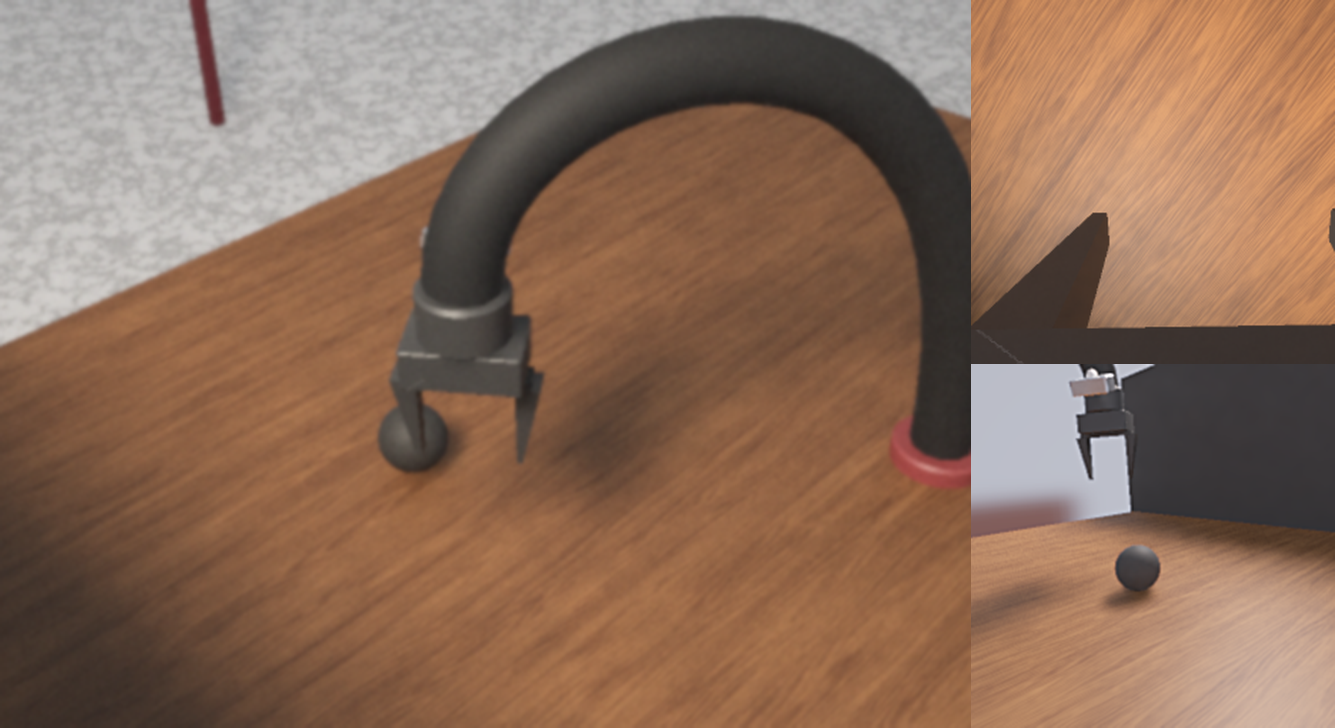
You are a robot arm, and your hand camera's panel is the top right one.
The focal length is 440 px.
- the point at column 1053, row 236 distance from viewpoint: 0.331 m
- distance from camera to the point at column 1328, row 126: 0.287 m
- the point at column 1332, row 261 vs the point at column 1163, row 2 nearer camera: the point at column 1163, row 2
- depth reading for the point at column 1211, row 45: 0.273 m
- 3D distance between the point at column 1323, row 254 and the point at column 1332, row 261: 0.010 m
